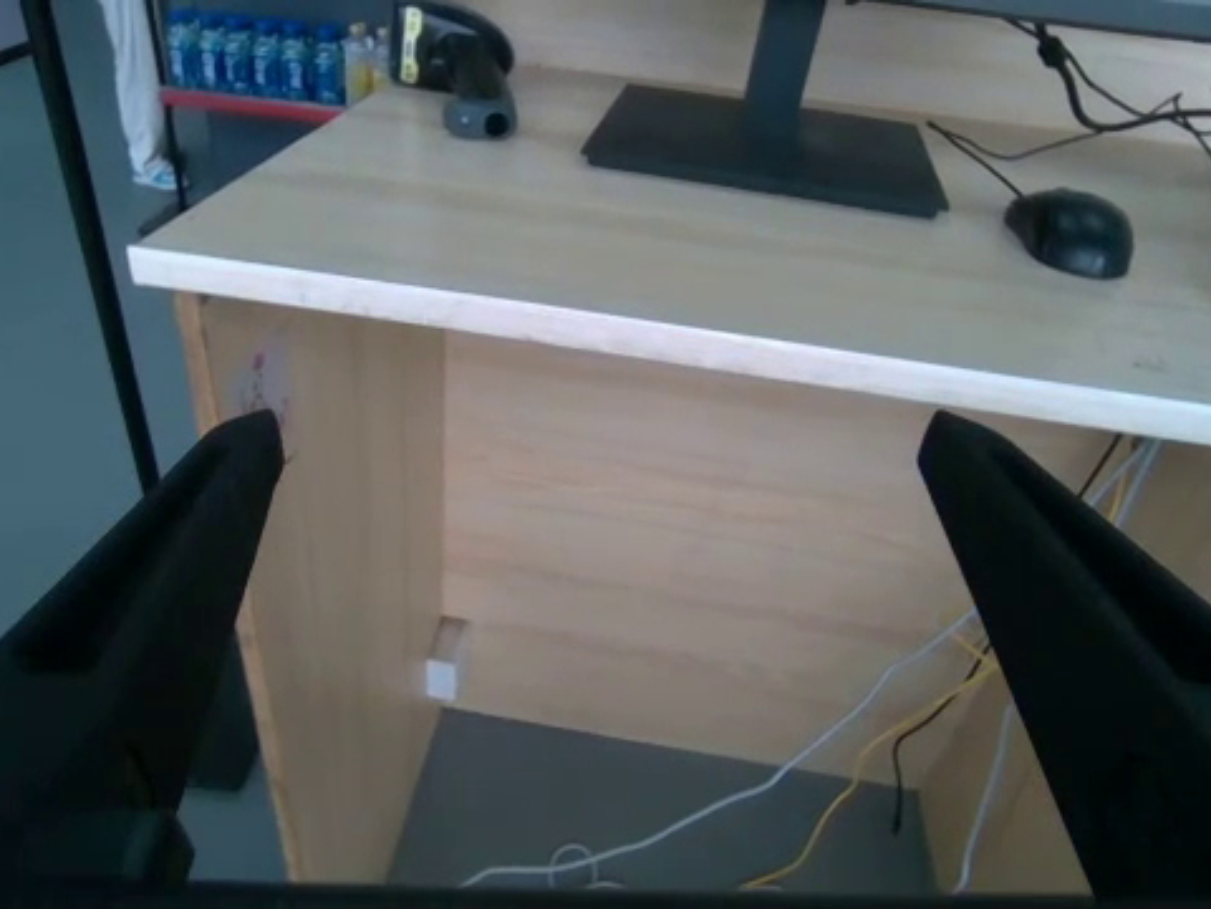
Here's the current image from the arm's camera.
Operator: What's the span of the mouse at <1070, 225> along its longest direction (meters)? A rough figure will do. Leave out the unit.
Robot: 0.08
